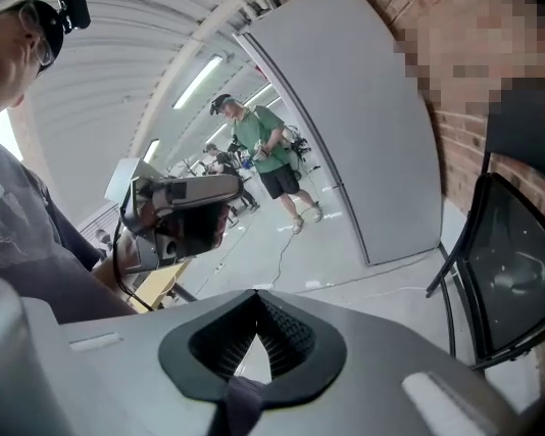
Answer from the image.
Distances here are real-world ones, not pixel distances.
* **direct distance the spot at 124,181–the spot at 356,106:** 0.74 m
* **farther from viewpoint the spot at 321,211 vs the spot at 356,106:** the spot at 321,211
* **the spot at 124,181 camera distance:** 0.13 m
